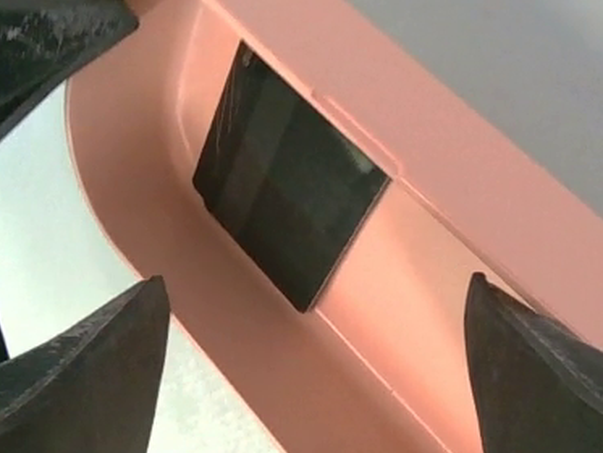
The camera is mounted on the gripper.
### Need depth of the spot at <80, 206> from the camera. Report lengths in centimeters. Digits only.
29.8

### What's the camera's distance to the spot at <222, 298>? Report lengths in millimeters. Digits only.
218

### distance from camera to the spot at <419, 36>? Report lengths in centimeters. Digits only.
23.1

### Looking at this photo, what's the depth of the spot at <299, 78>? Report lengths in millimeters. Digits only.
139

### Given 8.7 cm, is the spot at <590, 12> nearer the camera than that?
no

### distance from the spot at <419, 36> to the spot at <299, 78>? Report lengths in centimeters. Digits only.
10.6

